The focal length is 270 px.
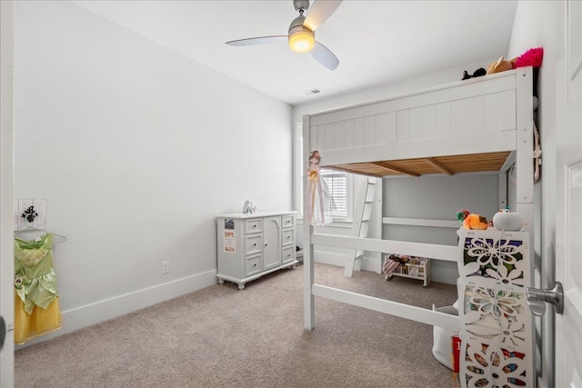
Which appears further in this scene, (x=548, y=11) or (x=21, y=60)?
(x=21, y=60)

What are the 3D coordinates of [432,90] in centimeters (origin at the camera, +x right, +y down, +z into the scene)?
(78, -57, 149)

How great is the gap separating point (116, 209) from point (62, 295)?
2.50 feet

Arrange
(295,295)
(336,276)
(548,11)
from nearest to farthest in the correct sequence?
1. (548,11)
2. (295,295)
3. (336,276)

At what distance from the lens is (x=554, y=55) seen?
105 cm

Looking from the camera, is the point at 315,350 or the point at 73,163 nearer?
the point at 315,350

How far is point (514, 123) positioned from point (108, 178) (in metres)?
2.89

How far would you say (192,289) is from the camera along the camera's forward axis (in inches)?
117

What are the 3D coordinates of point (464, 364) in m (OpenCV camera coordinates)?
(0.85, 0.84, 1.32)

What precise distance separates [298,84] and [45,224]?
10.2ft

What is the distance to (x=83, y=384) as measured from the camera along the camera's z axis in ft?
5.03

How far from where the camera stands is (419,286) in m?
3.08

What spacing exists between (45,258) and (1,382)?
6.36ft

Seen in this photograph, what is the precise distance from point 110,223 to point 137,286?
0.66 m

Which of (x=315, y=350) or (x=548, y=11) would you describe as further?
(x=315, y=350)

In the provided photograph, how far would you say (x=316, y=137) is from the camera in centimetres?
204

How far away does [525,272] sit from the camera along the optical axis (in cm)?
122

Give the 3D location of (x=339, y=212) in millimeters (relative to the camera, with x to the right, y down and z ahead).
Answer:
(744, 278, 4109)

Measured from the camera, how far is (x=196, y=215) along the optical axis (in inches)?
122

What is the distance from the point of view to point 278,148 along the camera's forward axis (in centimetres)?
433

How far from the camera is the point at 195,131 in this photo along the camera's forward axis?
308 centimetres

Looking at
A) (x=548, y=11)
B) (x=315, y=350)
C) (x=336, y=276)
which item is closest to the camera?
(x=548, y=11)

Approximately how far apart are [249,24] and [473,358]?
2.83 metres
